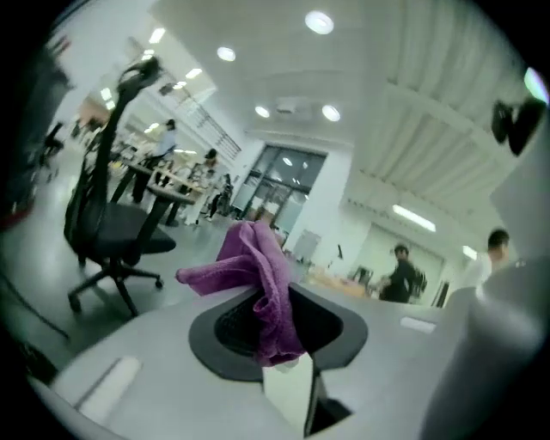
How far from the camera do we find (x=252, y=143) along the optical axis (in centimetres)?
599.1

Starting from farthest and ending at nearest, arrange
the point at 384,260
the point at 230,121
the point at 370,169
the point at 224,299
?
the point at 230,121, the point at 384,260, the point at 370,169, the point at 224,299

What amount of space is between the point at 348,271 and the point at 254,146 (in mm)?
6581

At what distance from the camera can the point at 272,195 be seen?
17.358 feet

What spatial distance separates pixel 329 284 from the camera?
1.290m

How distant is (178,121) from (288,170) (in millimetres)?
4669

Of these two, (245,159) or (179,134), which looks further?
(245,159)

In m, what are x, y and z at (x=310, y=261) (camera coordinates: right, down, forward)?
(1.188, 1.331, 3.966)

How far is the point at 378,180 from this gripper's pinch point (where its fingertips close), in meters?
3.105

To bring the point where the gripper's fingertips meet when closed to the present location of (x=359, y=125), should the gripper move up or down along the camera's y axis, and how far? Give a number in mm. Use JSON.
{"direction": "up", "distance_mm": 1201}

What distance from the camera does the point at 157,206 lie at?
42.8 cm

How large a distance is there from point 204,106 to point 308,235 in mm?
6135

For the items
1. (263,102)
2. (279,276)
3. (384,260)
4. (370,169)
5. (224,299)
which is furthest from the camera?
(263,102)

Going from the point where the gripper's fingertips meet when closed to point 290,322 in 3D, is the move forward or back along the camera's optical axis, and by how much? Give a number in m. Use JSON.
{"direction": "back", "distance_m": 0.025}

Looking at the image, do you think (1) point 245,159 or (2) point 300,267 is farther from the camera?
(1) point 245,159

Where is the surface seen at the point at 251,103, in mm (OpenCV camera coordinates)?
(-879, -4645, 4094)

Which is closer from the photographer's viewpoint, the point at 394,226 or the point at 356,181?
the point at 356,181

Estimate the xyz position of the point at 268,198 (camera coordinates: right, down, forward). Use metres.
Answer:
(-0.206, -0.881, 5.315)

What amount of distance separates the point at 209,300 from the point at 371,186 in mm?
3388

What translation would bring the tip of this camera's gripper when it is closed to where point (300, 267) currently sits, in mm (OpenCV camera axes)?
(731, 1261, 3315)

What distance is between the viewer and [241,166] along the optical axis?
5.856 meters

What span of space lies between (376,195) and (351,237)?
5.050ft

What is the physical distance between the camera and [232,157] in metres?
5.868

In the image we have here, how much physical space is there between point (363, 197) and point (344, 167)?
164.2 cm

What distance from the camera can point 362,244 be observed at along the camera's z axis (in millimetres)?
3539

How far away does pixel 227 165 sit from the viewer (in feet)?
19.083

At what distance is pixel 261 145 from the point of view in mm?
5813
